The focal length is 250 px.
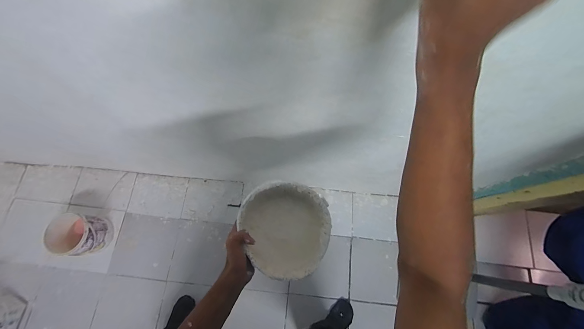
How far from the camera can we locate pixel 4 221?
47.81 inches

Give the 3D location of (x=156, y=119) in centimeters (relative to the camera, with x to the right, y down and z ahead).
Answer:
(-40.5, -13.6, 75.7)

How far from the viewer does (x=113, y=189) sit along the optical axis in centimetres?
127.6

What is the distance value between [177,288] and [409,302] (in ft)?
3.955

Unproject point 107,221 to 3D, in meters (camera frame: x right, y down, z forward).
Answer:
(-0.882, 0.273, 1.204)

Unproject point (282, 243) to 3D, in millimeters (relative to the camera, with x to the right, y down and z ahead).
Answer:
(-21, 175, 563)

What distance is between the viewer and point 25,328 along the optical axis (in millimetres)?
1063

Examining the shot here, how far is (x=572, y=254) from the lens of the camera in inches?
34.62

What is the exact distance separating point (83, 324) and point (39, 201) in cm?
64.3

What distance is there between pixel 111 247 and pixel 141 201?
24.0 centimetres

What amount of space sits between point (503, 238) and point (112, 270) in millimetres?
2015

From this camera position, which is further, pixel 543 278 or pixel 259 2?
pixel 543 278

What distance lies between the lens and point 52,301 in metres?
1.120

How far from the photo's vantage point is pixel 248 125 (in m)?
0.720

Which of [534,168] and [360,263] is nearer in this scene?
[534,168]

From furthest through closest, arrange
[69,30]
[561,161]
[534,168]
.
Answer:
[534,168]
[561,161]
[69,30]

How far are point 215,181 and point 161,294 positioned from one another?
0.569 metres

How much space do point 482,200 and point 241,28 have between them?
113.5cm

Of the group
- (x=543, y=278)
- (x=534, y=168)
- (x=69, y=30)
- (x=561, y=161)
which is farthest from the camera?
(x=543, y=278)

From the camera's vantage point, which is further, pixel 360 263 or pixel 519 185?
pixel 360 263

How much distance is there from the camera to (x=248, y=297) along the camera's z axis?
124.1 centimetres

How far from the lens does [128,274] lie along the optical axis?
119.0cm

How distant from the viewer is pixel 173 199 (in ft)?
4.240
